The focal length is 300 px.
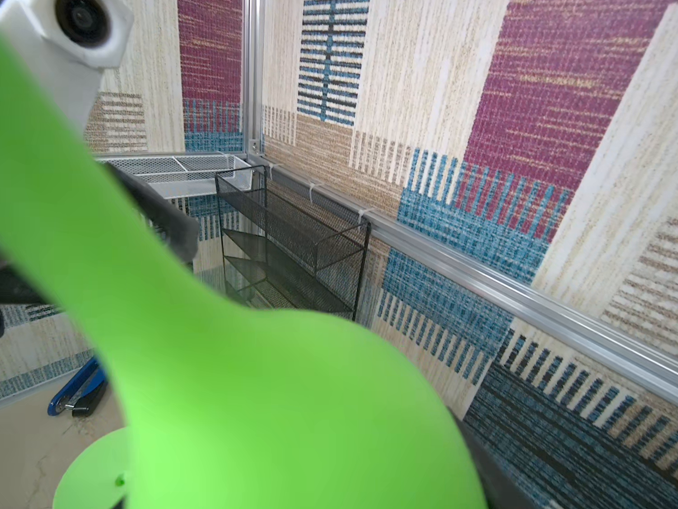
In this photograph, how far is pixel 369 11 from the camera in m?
0.46

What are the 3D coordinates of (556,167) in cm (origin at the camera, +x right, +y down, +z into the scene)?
(24.6, -9.2, 36.0)

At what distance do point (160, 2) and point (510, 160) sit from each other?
24.66 inches

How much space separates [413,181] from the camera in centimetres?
48.7

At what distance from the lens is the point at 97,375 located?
580 mm

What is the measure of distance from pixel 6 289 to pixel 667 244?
1.651 ft

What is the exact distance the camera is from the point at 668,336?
33.7 cm

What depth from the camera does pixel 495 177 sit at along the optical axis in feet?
1.33

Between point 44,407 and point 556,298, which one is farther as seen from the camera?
point 44,407

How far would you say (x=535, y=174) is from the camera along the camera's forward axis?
375 mm

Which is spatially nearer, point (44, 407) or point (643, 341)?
point (643, 341)

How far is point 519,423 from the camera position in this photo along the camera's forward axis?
47.4cm

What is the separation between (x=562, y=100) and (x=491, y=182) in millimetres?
106

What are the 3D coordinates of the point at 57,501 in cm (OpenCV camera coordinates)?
(-18.8, 15.4, 19.4)

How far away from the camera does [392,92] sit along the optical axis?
0.47m

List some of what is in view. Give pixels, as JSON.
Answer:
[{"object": "glass", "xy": [271, 409]}]

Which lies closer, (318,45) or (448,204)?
(448,204)

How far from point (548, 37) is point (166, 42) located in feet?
1.99
